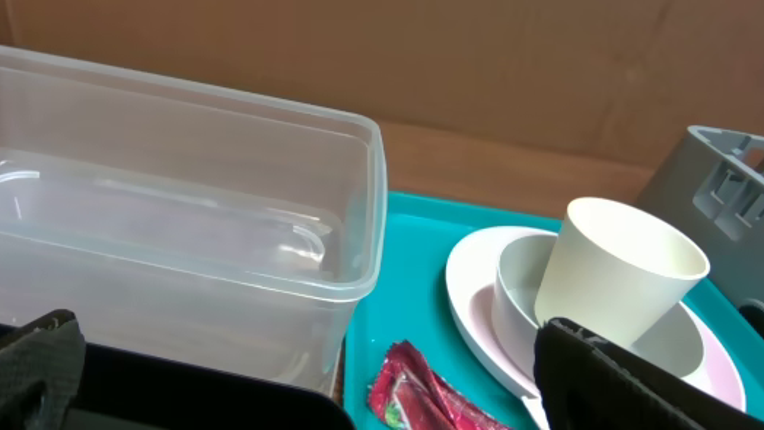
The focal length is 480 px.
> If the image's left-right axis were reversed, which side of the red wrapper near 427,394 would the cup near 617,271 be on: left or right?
left
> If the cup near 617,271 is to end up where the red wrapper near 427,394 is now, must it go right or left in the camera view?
left
